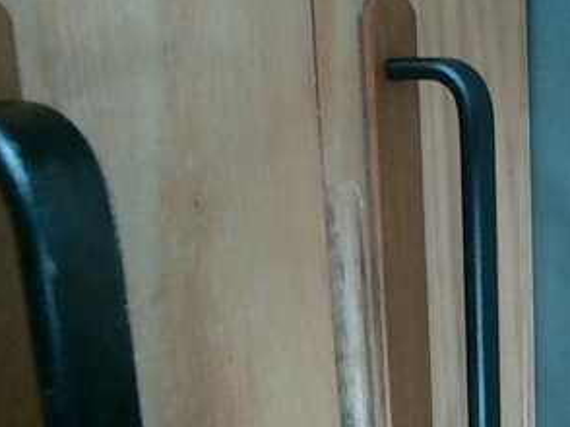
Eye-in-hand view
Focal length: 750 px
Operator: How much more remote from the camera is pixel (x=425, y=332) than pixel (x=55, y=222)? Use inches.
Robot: 6.2 inches
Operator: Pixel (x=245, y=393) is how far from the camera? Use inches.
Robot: 7.7 inches
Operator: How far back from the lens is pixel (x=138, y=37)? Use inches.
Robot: 6.5 inches
